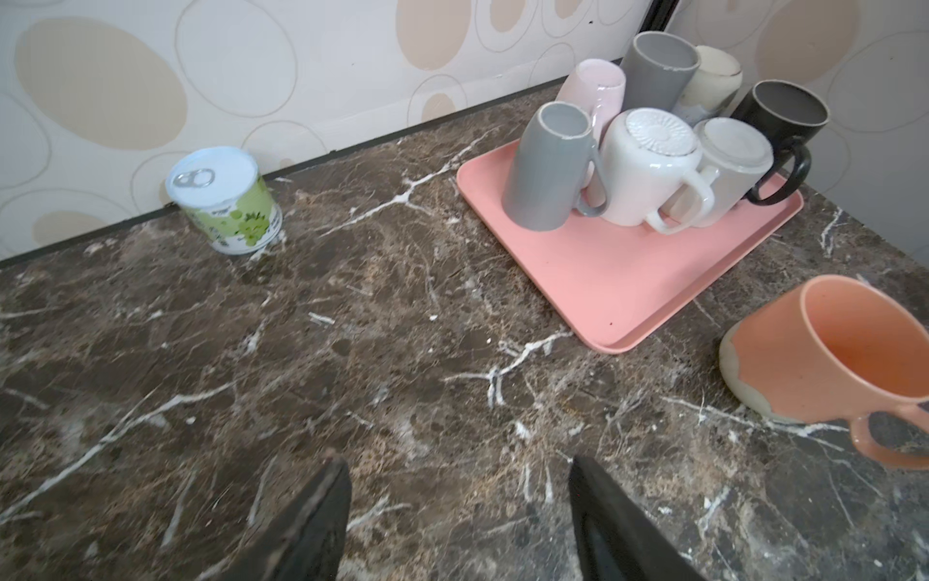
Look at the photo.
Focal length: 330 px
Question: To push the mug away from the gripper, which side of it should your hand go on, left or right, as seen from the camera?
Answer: left

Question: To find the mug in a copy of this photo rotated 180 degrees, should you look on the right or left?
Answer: left

